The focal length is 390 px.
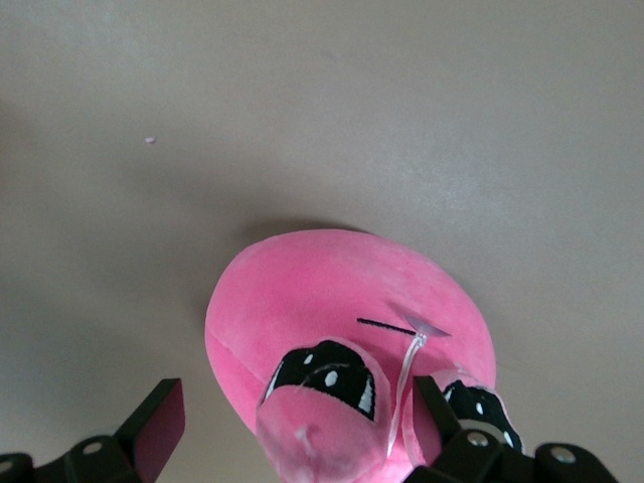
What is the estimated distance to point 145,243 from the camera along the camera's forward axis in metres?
0.310

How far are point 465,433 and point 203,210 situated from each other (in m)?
0.250

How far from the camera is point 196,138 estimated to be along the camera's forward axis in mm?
295

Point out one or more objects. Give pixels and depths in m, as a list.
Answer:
- toy (342,301): 0.193 m

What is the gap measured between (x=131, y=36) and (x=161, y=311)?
0.212 meters

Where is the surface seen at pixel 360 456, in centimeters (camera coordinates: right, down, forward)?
(1.2, 6.9, 12.5)

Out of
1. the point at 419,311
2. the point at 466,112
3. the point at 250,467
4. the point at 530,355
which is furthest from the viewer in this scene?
the point at 250,467

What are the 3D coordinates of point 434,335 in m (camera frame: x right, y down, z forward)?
(0.052, 0.044, 0.185)

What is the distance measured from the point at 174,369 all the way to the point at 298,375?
22.7 centimetres

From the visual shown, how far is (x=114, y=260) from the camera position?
1.030ft

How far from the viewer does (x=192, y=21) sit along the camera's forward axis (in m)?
0.281

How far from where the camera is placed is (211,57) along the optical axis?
0.285 metres

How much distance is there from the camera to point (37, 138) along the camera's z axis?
30.0cm

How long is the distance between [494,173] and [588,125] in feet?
0.242

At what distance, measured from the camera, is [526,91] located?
27.8cm

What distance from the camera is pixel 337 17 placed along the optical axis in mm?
276

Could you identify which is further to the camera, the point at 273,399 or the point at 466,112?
the point at 466,112

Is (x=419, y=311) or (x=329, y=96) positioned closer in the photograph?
(x=419, y=311)
